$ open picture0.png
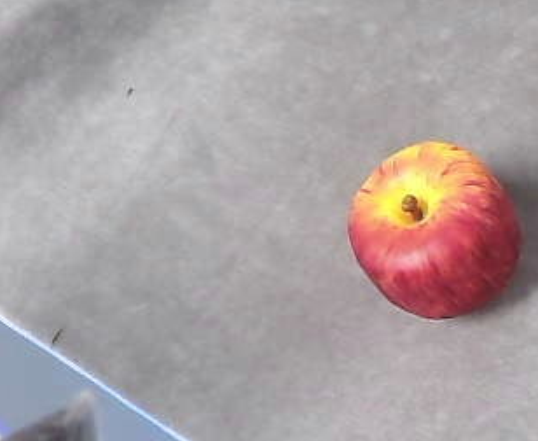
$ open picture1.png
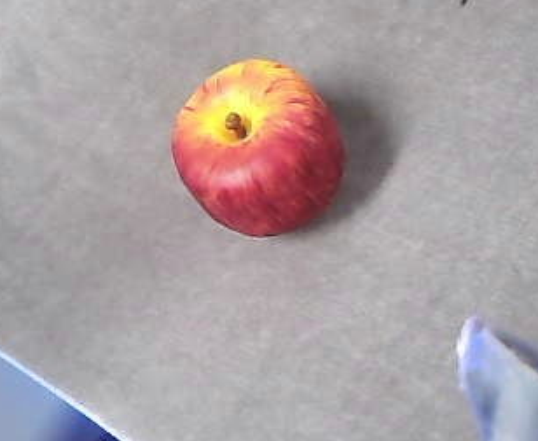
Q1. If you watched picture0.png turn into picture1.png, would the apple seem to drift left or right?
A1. left

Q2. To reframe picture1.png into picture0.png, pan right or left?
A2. left

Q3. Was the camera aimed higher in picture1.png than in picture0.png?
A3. no

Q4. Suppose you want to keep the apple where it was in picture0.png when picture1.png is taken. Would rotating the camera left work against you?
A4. no

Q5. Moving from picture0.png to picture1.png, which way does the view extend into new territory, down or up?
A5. down

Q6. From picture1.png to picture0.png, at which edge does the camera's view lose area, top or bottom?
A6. bottom

